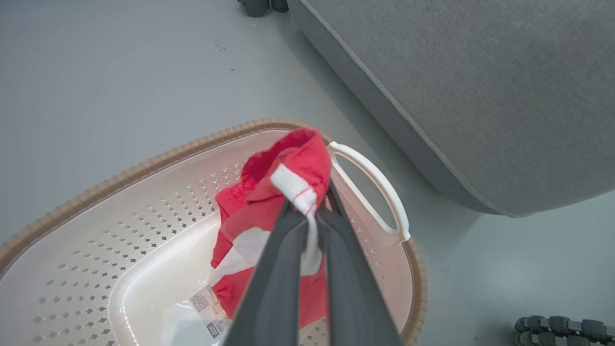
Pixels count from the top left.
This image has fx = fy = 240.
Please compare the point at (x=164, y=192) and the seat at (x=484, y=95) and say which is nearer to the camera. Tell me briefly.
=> Closer: the point at (x=164, y=192)
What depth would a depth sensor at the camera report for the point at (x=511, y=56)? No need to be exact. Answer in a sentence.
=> Its depth is about 22cm.
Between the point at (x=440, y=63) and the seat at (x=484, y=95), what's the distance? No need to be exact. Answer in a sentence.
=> The distance is about 6cm.
